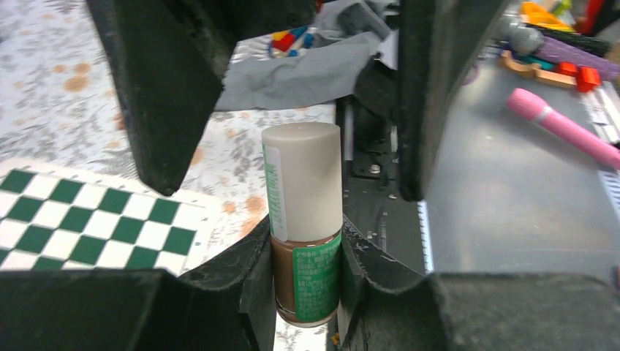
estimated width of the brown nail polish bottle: 2cm
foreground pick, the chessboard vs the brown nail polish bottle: The brown nail polish bottle
